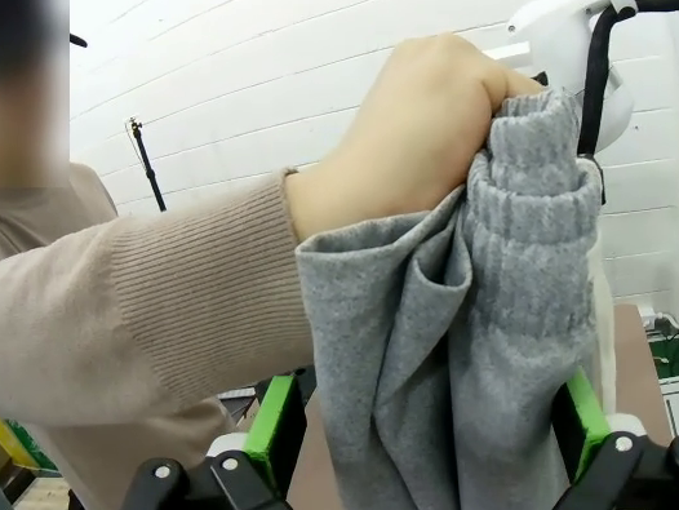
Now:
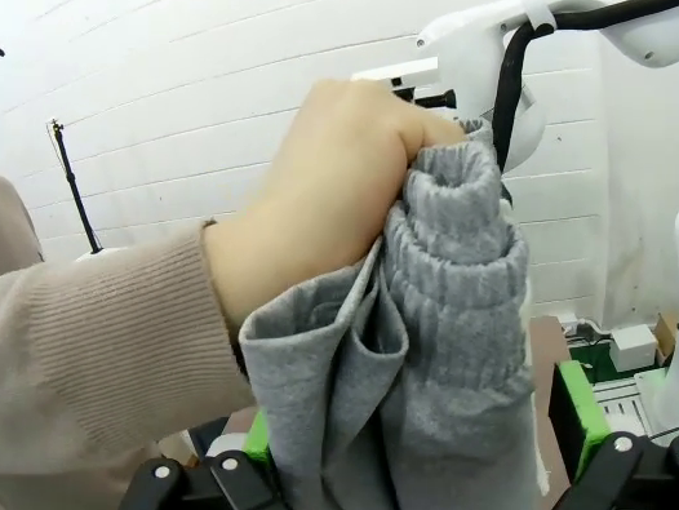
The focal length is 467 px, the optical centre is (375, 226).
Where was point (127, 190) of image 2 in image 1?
[207, 186]
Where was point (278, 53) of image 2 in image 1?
[354, 48]
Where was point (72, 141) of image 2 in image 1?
[152, 139]
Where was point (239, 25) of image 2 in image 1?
[314, 22]
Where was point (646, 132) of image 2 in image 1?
out of view
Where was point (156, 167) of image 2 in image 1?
[237, 162]
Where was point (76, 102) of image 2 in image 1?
[155, 101]
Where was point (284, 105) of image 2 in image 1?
[363, 99]
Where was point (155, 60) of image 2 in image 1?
[232, 58]
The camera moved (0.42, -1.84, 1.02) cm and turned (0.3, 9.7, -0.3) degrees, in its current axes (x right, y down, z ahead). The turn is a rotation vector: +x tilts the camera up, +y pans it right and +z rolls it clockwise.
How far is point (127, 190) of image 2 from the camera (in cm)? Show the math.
Match in image 1: (207, 186)
Lens distortion: too large to triangulate
Depth by eye: about 195.5 cm
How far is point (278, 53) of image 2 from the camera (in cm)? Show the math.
Match in image 1: (354, 48)
Lens distortion: too large to triangulate
Depth by eye: about 163.4 cm
